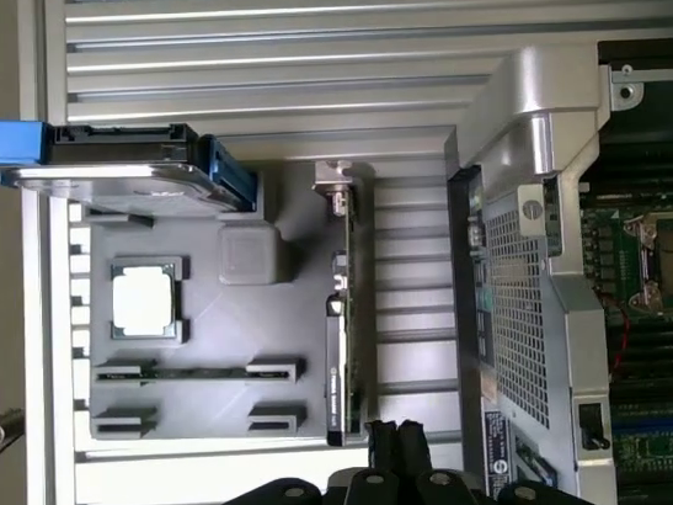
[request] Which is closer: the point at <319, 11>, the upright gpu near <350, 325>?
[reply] The upright gpu near <350, 325>
